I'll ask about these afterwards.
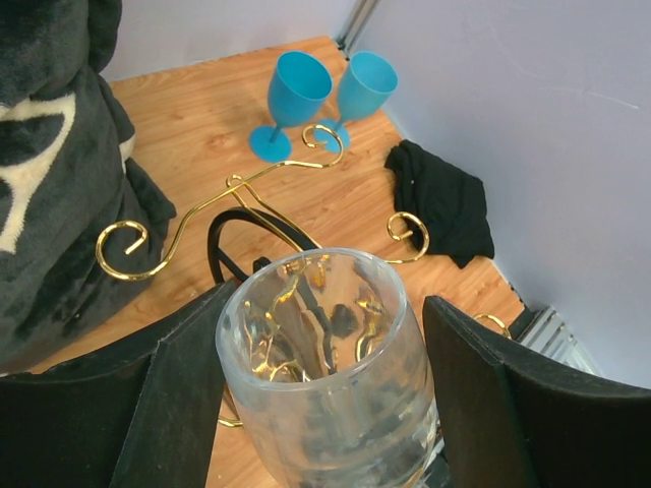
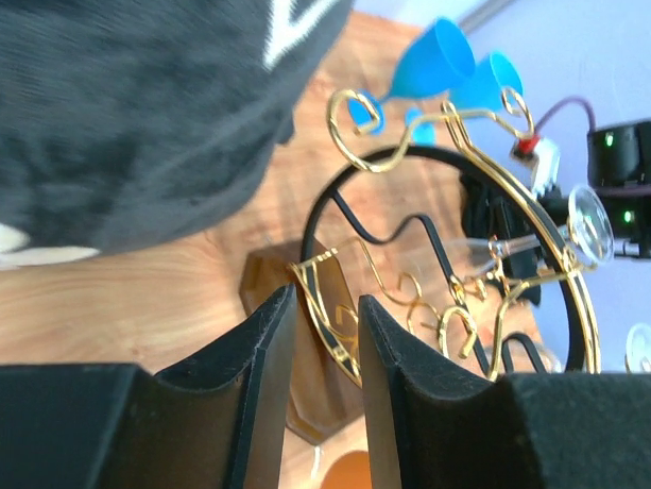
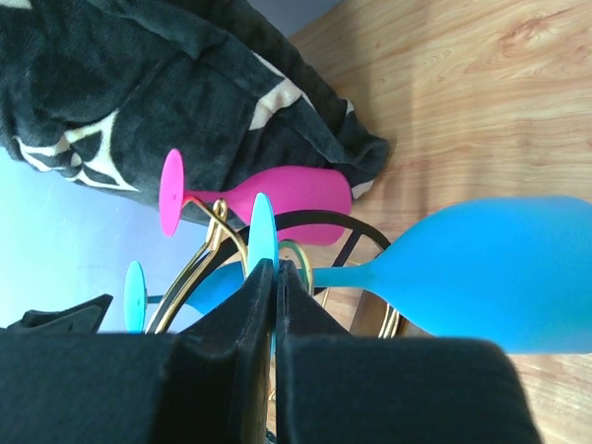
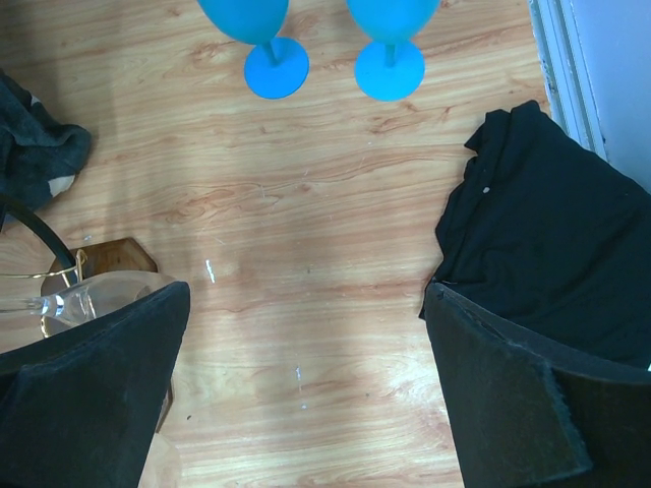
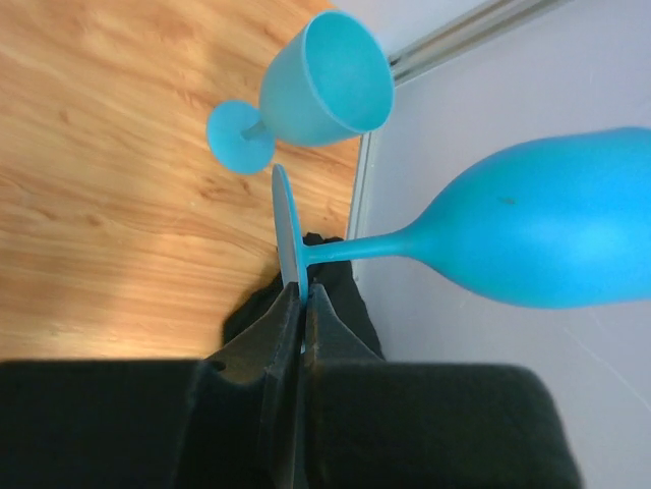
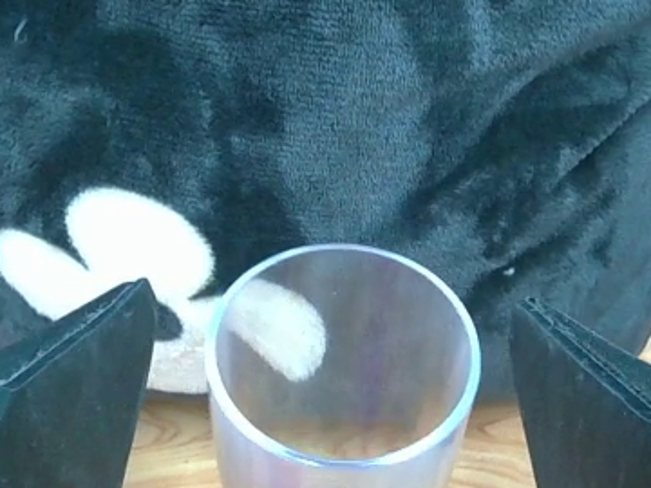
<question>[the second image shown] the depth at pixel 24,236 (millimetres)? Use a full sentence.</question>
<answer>The picture puts pixel 24,236 at a depth of 206 mm.</answer>
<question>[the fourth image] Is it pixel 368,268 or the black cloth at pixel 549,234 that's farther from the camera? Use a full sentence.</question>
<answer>Depth comparison of pixel 368,268 and the black cloth at pixel 549,234: the farther is pixel 368,268.</answer>
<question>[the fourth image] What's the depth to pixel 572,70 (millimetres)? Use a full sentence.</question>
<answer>Measured from the camera, pixel 572,70 is 434 mm away.</answer>
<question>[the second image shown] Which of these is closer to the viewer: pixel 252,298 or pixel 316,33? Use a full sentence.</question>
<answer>Of pixel 252,298 and pixel 316,33, the one in front from the camera's view is pixel 316,33.</answer>
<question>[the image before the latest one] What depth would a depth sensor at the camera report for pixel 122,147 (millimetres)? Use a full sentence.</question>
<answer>Measured from the camera, pixel 122,147 is 331 mm away.</answer>
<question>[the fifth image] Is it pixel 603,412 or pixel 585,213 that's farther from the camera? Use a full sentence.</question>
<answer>In terms of distance to the camera, between pixel 603,412 and pixel 585,213 the larger belongs to pixel 603,412.</answer>
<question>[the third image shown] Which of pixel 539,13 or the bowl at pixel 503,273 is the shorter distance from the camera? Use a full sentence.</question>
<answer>In the comparison between pixel 539,13 and the bowl at pixel 503,273, the closer to the camera is the bowl at pixel 503,273.</answer>
